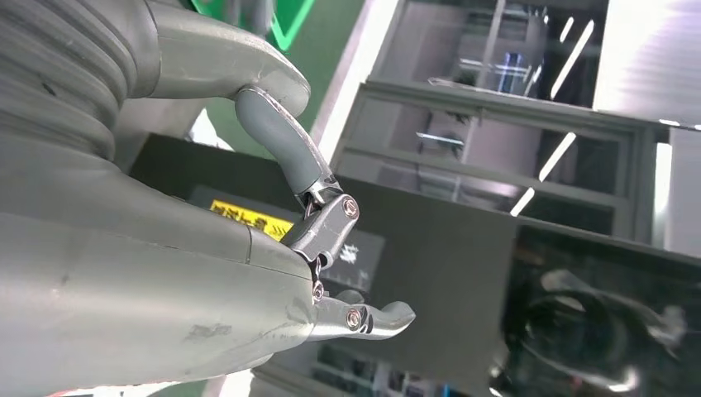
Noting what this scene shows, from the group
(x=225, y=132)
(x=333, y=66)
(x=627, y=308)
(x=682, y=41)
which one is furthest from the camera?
(x=682, y=41)

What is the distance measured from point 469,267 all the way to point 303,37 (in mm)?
517

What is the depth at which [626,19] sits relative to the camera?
222.6 centimetres

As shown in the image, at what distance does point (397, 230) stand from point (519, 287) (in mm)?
95

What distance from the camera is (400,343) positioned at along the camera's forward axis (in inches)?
9.75

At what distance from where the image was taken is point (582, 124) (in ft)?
7.133

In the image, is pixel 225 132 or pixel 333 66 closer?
pixel 225 132

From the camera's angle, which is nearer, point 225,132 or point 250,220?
point 250,220

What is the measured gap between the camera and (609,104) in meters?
2.100

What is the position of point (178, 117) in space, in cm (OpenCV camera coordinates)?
(-18.7, -9.3, 38.2)

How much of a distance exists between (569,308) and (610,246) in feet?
0.177

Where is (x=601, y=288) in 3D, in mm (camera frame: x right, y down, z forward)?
(169, 58, 239)

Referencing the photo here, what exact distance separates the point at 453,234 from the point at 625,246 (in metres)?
0.116

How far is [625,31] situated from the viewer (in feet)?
7.232

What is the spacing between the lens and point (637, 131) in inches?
82.30

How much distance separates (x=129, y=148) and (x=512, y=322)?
36.0 centimetres

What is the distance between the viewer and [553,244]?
252 mm

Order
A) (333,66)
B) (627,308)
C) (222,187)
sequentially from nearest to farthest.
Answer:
(627,308) < (222,187) < (333,66)

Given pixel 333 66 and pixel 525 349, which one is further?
pixel 333 66

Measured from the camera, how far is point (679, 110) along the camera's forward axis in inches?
79.05

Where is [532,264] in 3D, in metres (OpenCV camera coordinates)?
(0.128, 0.043, 0.250)

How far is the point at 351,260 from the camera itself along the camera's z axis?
274mm

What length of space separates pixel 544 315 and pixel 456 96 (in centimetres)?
236.0
